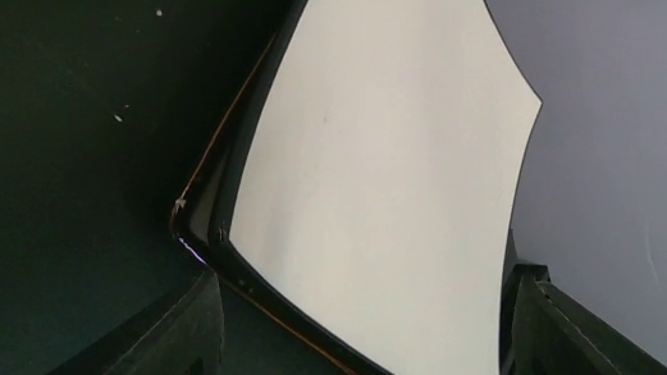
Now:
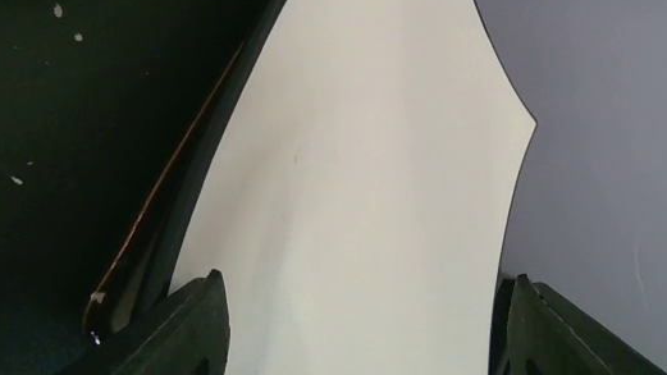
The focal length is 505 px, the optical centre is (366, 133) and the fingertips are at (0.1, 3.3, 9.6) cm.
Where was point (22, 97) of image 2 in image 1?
[121, 56]
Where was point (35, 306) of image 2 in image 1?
[132, 213]
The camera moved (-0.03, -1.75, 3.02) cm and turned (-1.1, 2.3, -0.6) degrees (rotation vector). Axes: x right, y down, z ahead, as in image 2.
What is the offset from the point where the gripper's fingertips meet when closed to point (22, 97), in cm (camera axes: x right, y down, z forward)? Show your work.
Match in image 1: (121, 56)
Lens distortion: small
Corrected for the turn = (121, 56) rotated by (1.1, -2.3, 0.6) degrees = (96, 42)
Parallax in x = 96 - 22 = 74 px
Pixels from centre = 96 - 366 = -270 px
Depth = (focal length * move right - pixels from centre * move ahead) / parallax = (505 * (-0.03) - (-270) * 3.02) / 74 = (-15.15 - (-815.4)) / 74 = 800.25 / 74 = 10.8 cm
Right of the camera = (x - centre x) * depth / focal length = (22 - 366) * 10.8 / 505 = -7.4 cm
Down from the camera = (y - centre y) * depth / focal length = (97 - 133) * 10.8 / 505 = -0.8 cm
From the fingertips = (right, down, depth) - fingertips = (-7.4, -0.8, 10.8) - (0.1, 3.3, 9.6) = (-7.5, -4.1, 1.2) cm
Between the fingers? no
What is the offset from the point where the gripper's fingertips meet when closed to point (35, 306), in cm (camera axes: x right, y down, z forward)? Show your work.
Match in image 1: (132, 213)
Lens distortion: small
Corrected for the turn = (132, 213) rotated by (1.1, -2.3, 0.6) degrees = (107, 202)
Parallax in y = 202 - 306 = -104 px
Pixels from centre = 202 - 133 = 69 px
Depth = (focal length * move down - pixels from centre * move ahead) / parallax = (505 * (-1.75) - 69 * 3.02) / (-104) = (-883.75 - 208.38) / (-104) = -1092.13 / (-104) = 10.5 cm
Right of the camera ~ -7.0 cm
Down from the camera ~ 3.7 cm
From the fingertips = (right, down, depth) - fingertips = (-7.0, 3.7, 10.5) - (0.1, 3.3, 9.6) = (-7.1, 0.4, 0.9) cm
Between the fingers? no
